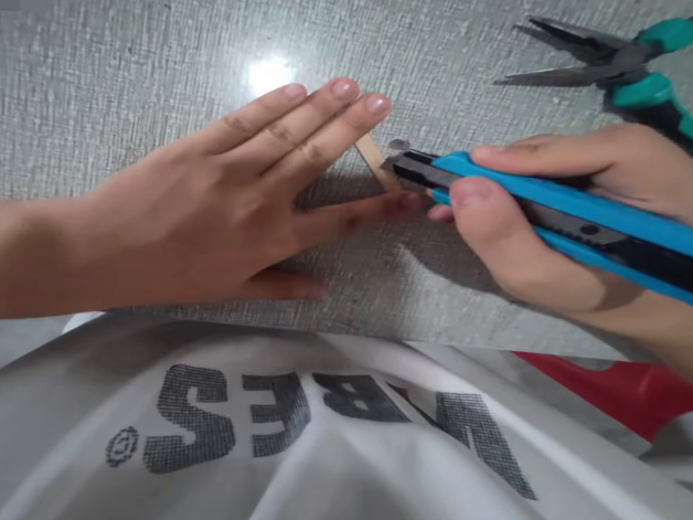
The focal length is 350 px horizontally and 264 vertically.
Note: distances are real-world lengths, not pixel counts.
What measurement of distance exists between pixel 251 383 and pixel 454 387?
12.1cm

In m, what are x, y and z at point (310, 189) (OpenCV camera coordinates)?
(-0.020, -0.051, 0.190)

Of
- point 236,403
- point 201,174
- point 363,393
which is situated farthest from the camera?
point 363,393

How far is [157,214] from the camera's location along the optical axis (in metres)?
0.127

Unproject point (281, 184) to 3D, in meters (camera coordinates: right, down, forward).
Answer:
(-0.028, -0.044, 0.149)

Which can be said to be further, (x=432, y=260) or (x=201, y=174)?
(x=432, y=260)

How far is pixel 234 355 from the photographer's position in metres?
0.216

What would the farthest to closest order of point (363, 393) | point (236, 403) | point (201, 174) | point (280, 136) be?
point (363, 393), point (236, 403), point (280, 136), point (201, 174)

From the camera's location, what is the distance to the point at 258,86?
6.10 inches

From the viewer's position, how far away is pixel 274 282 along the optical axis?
0.190 meters

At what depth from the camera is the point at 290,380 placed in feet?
0.736

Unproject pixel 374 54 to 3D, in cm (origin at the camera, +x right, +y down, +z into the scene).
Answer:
(1.4, -13.2, 16.4)

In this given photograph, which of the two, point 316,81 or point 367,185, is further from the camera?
point 367,185

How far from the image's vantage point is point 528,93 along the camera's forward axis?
196 millimetres

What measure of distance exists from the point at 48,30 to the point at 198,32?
0.218ft

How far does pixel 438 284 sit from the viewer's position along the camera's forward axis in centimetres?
24.4

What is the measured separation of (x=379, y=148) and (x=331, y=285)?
0.355ft

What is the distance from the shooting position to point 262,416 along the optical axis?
0.194 metres

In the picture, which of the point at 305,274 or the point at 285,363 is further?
the point at 285,363

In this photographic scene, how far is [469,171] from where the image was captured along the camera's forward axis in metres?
0.156

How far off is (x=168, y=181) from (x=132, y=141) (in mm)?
54

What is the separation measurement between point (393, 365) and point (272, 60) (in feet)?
0.810

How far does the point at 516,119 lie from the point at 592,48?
2.00 inches
